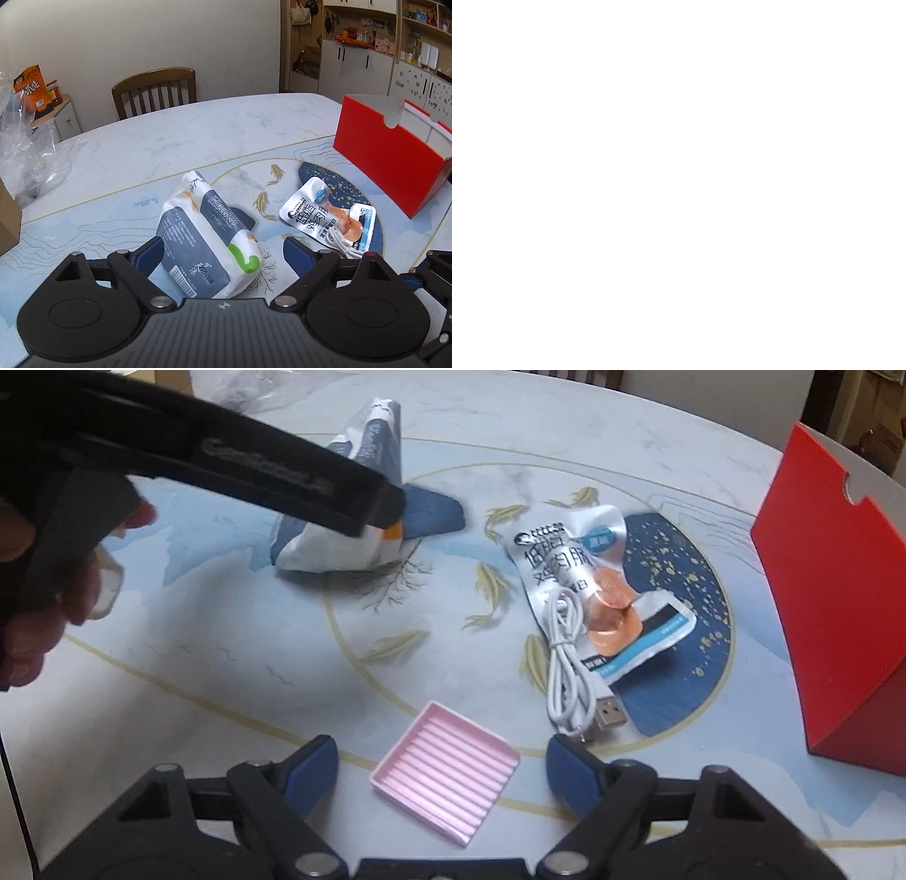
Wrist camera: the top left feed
the spot at (293, 60) or the tissue pack at (210, 240) in front:
the tissue pack at (210, 240)
nearer to lens (the spot at (214, 255) / the spot at (82, 258)):
the spot at (82, 258)
the spot at (371, 244) distance from viewpoint:
20.6 cm
the spot at (186, 242) z distance from camera:
18.2 cm
